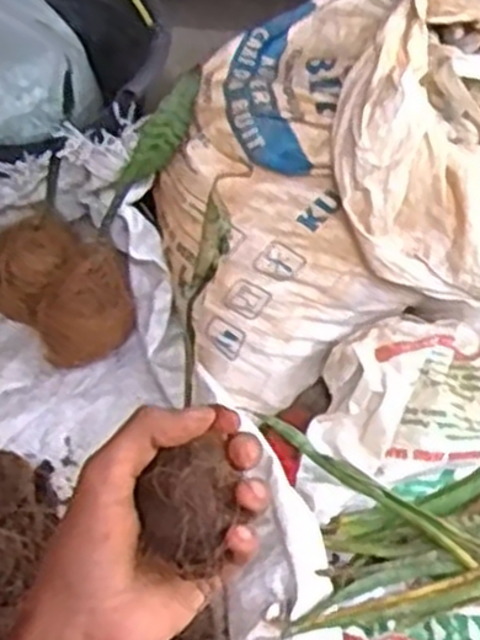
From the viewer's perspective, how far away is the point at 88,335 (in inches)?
32.43

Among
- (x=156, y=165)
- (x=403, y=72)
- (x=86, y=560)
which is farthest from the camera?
(x=156, y=165)

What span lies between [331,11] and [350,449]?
15.81 inches

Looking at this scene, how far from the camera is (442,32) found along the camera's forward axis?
2.834 ft

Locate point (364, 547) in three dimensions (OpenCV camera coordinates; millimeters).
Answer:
(107, 191, 770)

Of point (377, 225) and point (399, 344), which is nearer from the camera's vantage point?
point (377, 225)

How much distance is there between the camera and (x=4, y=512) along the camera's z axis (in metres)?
0.749

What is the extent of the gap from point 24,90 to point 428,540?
533 mm

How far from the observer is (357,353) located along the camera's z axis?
2.567 feet

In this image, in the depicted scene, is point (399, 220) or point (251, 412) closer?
point (399, 220)

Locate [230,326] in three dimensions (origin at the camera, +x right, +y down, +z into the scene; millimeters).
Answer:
(-7, 5, 806)

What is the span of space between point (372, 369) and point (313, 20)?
32.9 centimetres

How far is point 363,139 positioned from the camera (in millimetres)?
702

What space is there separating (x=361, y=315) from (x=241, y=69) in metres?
0.252

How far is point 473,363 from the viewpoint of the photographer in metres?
0.847

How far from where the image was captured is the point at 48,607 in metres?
0.396

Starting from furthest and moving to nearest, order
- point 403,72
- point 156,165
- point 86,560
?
point 156,165
point 403,72
point 86,560

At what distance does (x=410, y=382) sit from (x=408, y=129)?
0.229m

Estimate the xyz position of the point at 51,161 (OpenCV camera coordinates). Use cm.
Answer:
(-16.5, -14.0, 81.1)

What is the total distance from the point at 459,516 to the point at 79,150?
17.96 inches

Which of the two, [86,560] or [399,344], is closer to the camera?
[86,560]

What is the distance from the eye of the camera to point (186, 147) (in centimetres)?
79.4

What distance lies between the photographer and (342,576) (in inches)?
29.30
